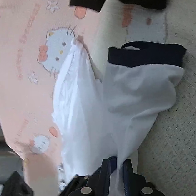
which farther pixel (192, 173) vs pixel (64, 176) ... pixel (64, 176)
distance camera to pixel (127, 104) (inches) ... 4.8
more remote of pixel (187, 122) and pixel (101, 127) ... pixel (101, 127)
range to pixel (135, 84) (inches) ... 4.5
depth reading for pixel (187, 121) (inches) ... 3.1
pixel (64, 176) / pixel (187, 121) distance (inches) ... 24.2
